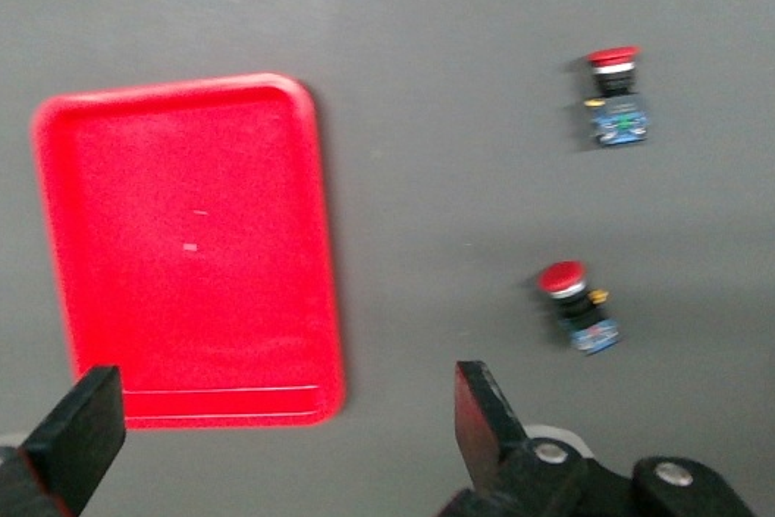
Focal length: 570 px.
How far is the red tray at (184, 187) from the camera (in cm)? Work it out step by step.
True span ≈ 33.4 cm
Opposite edges: (169, 85), (207, 426)
Apparent span = √((207 - 169)² + (426 - 85)²) = 343 px
Depth = focal length · true span / apparent span = 570 · 33.4 / 343 = 55.5 cm
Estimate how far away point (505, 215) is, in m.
0.516
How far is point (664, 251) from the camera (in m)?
0.503
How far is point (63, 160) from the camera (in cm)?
55.0
